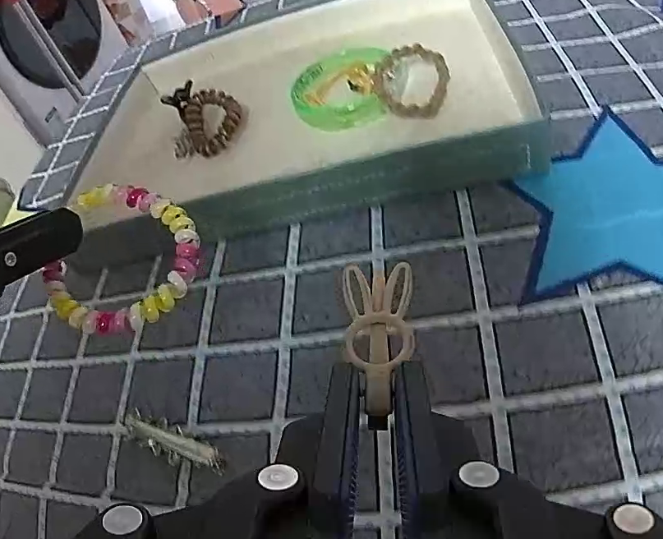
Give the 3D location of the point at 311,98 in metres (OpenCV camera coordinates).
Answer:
(-0.014, -0.109, 0.309)

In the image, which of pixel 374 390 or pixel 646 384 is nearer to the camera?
pixel 374 390

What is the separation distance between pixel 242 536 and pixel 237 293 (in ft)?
0.621

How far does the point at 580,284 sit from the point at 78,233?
20.7 cm

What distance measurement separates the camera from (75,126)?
0.442m

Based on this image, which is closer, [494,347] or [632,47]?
[494,347]

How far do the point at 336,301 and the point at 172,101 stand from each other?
21.8 centimetres

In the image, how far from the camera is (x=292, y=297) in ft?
0.771

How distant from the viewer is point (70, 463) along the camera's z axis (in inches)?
8.57

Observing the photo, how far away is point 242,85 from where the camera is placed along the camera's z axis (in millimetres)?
369

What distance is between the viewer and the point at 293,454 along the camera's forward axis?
8.5 centimetres

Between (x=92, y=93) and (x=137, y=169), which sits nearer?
(x=137, y=169)

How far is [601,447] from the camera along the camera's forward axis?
151 millimetres

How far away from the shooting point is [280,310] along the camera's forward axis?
0.233 metres

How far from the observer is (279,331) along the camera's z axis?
22.6 cm

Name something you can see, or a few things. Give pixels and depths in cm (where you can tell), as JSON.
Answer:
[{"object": "beige rabbit-ear hair clip", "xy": [378, 308]}, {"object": "silver spiky hair clip", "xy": [172, 439], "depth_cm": 20.4}, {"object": "grey grid cloth", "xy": [550, 390], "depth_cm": 17.0}]

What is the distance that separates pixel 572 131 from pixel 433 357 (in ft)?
0.482

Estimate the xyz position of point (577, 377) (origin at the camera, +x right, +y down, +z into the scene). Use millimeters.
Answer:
(91, 41, 169)
